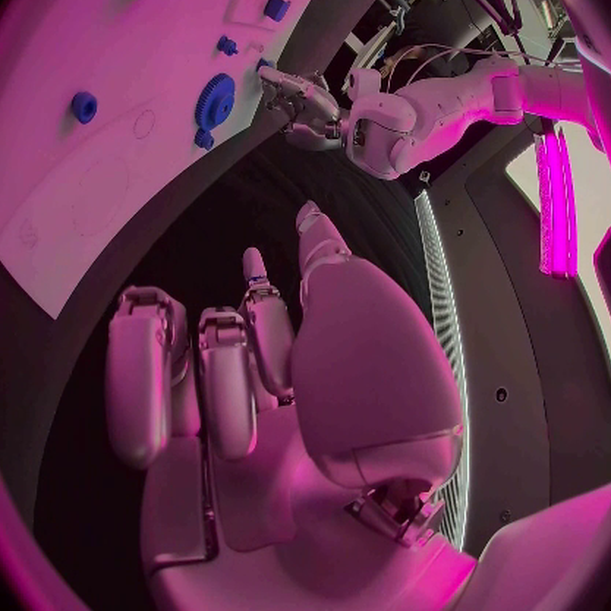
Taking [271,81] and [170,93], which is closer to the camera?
[170,93]

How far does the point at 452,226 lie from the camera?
5.493ft

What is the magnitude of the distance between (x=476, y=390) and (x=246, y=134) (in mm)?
1595

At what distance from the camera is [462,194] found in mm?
1677

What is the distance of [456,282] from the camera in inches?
56.00

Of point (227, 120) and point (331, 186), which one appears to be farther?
point (331, 186)

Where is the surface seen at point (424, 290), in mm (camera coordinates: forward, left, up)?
(1631, -1095, 96)

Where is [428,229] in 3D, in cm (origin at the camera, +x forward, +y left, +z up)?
(194.3, -141.9, 68.5)

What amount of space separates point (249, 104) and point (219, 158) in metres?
0.102

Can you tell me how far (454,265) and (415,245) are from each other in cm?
46.0

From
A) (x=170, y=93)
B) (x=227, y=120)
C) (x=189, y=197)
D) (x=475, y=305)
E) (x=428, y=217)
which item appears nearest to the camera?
(x=170, y=93)

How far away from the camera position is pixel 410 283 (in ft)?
4.952

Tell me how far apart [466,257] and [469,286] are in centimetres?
26.7

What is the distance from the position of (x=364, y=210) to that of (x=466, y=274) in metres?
1.016

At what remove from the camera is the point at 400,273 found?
145.2 centimetres

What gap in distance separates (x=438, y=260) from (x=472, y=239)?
14.89 inches

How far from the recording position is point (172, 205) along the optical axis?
0.256 meters

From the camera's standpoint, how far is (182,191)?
0.861ft

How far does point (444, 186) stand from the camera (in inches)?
76.79

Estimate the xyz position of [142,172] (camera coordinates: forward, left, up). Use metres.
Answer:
(0.143, 0.168, 0.106)

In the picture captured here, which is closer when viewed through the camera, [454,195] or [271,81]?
[271,81]

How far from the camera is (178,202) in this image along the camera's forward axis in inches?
10.63

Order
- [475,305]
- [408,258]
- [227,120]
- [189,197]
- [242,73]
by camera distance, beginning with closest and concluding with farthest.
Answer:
1. [242,73]
2. [227,120]
3. [189,197]
4. [475,305]
5. [408,258]
